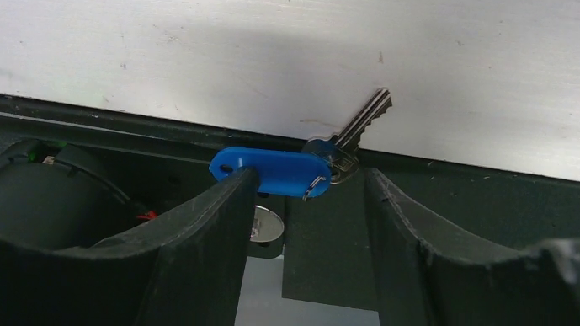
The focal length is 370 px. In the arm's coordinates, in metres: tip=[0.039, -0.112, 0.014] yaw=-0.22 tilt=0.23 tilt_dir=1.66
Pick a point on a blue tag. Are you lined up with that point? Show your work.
Blue tag: at (295, 172)
Going straight down, the gripper lands at: (308, 169)
Error right in the picture ≈ -0.005 m
Error up in the picture ≈ 0.003 m
Picture right, in the arm's axes = (cos(yaw), sin(yaw)) = (cos(-0.22), sin(-0.22)) = (0.976, -0.218)
Picture up, in the arm's axes = (-sin(yaw), cos(yaw)) = (0.218, 0.976)
Move = error right · picture right + error up · picture up = -0.005 · (0.976, -0.218) + 0.003 · (0.218, 0.976) = (-0.004, 0.004) m
Target = tip + move = (0.039, -0.112) + (-0.004, 0.004) = (0.035, -0.108) m
Length of the move = √((-0.004)² + 0.004²) = 0.006 m
Lined up (within 0.02 m)? 0.006 < 0.02, so yes
